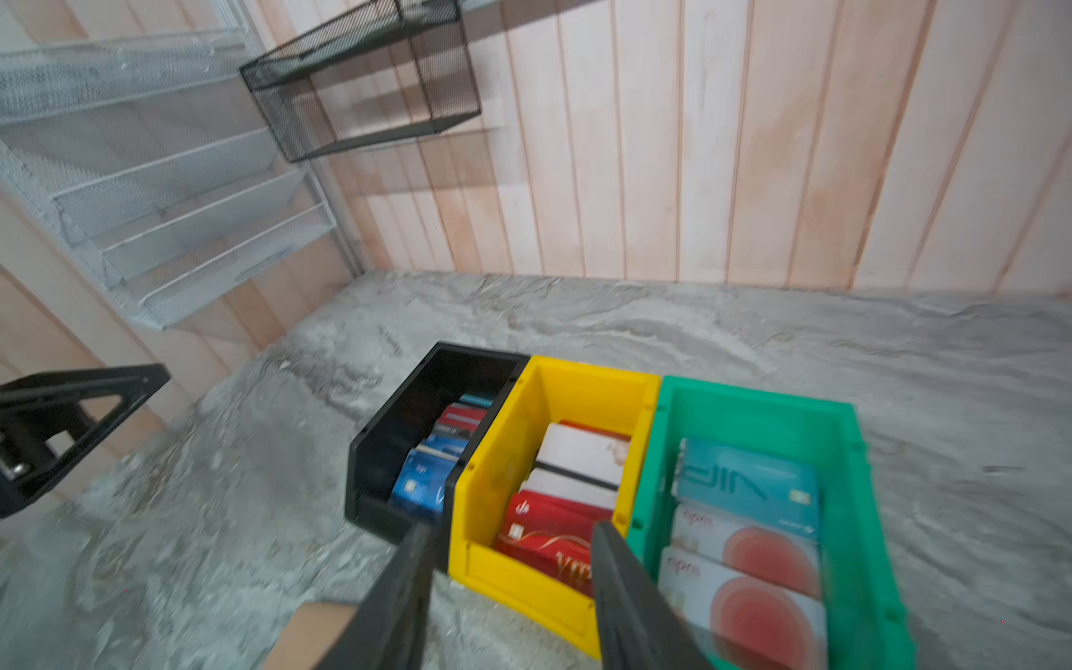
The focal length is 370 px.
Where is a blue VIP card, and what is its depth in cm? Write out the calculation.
Location: (754, 484)
Opposite edges: (743, 517), (759, 452)
Apparent size = √((759 - 743)² + (517 - 452)²) = 67 px
Physical size ≈ 5.2 cm
Distance = focal length × physical size / apparent size = 370 × 5.2 / 67 = 28.7 cm
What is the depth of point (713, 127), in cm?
45.1
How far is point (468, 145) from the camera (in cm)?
61.4
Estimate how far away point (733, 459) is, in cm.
29.4
